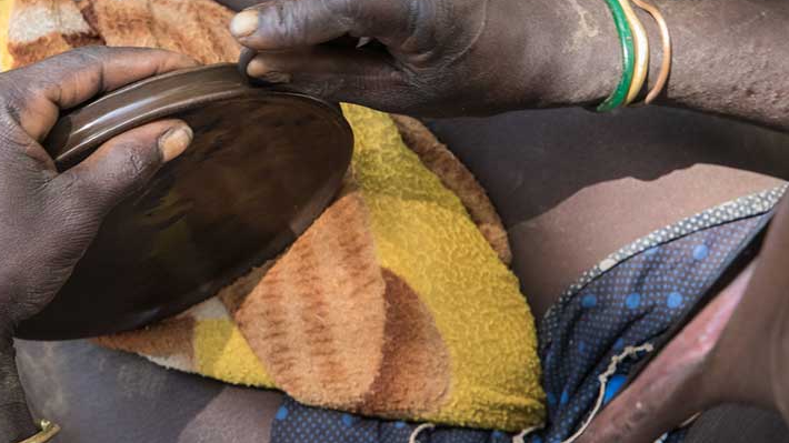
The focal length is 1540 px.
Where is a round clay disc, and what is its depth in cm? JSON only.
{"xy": [193, 194], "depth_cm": 69.2}
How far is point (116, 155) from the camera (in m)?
0.62
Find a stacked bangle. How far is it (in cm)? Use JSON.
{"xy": [631, 42], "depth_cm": 71.4}
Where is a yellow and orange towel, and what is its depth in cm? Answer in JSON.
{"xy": [351, 270], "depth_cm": 75.2}
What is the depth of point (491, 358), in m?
0.75
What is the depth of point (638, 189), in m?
0.78
